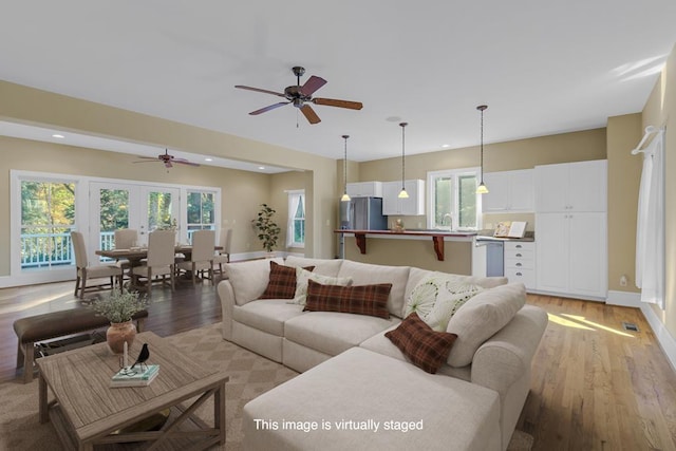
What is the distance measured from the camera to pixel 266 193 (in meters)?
10.5

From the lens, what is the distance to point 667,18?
7.97 feet

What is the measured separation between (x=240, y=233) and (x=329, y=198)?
11.7 feet

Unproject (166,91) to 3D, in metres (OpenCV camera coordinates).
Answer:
(-1.91, -1.49, 3.74)

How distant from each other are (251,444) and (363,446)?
508 mm

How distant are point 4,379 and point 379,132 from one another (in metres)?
5.08

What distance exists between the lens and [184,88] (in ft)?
12.0

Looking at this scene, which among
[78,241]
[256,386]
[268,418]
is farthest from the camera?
[78,241]

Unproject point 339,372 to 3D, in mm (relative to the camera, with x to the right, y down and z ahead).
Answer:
(8, 746, 1712)

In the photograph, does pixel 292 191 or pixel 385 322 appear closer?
pixel 385 322

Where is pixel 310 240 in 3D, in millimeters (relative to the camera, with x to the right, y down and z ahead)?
(-602, 318, 7250)

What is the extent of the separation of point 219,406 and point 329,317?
3.35 ft

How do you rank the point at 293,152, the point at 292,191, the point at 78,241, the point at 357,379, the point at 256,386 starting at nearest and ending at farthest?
the point at 357,379, the point at 256,386, the point at 78,241, the point at 293,152, the point at 292,191

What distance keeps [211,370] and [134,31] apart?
101 inches

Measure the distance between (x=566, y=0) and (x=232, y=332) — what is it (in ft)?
12.0

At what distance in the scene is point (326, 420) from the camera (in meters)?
1.31

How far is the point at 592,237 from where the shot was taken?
16.0 feet

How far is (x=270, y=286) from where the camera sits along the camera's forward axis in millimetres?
3256

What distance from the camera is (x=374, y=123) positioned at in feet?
16.2

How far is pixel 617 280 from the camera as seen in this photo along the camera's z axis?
4.62 meters

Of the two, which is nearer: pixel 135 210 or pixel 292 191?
pixel 135 210

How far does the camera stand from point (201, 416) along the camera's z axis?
2049 mm

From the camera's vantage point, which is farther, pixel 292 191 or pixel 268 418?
pixel 292 191
